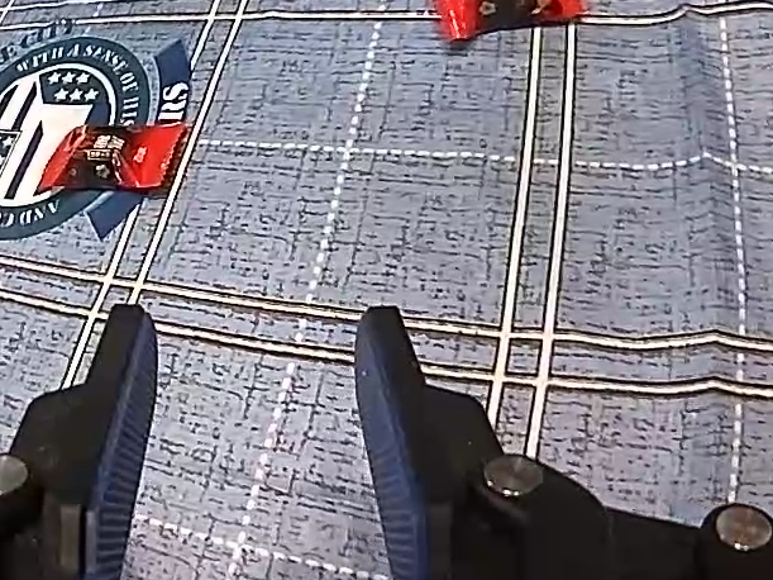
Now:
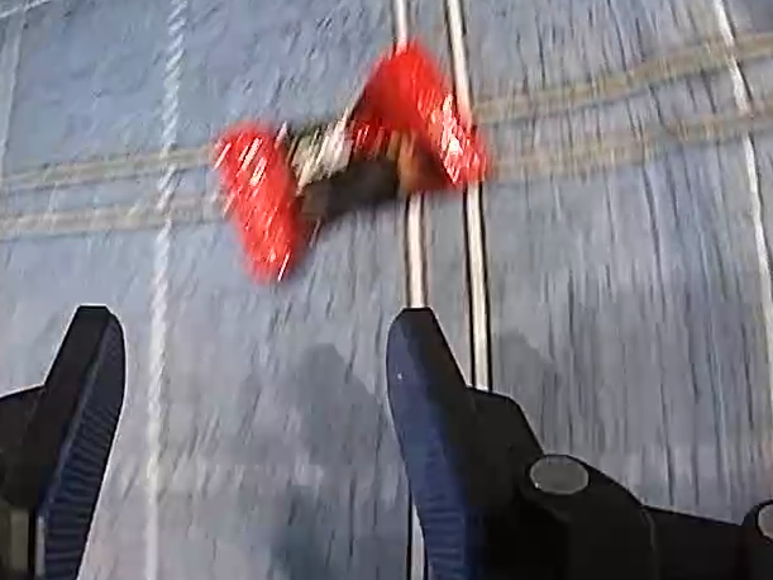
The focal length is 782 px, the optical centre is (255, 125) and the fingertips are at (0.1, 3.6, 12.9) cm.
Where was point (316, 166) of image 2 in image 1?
out of view
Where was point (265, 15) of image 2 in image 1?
out of view
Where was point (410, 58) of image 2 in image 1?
out of view
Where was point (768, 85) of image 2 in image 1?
out of view
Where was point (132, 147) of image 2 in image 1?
out of view
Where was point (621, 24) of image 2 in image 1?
out of view
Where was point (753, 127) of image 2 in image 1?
[727, 12]
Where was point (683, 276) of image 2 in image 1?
[683, 74]
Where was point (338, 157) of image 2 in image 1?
out of view
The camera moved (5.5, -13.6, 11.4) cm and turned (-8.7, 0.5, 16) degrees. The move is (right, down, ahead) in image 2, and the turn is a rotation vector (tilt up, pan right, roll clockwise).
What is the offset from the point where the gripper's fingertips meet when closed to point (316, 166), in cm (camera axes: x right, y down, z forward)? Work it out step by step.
In image 1: out of view, so can't triangulate
Depth ≈ 17.8 cm
Right of the camera = (x - centre x) · depth / focal length = (316 - 255) · 17.8 / 782 = 1.4 cm
Down from the camera = (y - centre y) · depth / focal length = (166 - 125) · 17.8 / 782 = 0.9 cm
From the fingertips = (right, down, depth) - fingertips = (1.4, 0.9, 17.8) - (0.1, 3.6, 12.9) = (1.3, -2.7, 4.9) cm
Between the fingers? no
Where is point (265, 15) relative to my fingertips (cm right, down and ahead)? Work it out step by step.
In image 1: out of view, so can't triangulate
Depth ≈ 22.4 cm
Right of the camera = (x - centre x) · depth / focal length = (265 - 255) · 22.4 / 782 = 0.3 cm
Down from the camera = (y - centre y) · depth / focal length = (15 - 125) · 22.4 / 782 = -3.2 cm
From the fingertips = (right, down, depth) - fingertips = (0.3, -3.2, 22.4) - (0.1, 3.6, 12.9) = (0.2, -6.8, 9.5) cm
Between the fingers? no
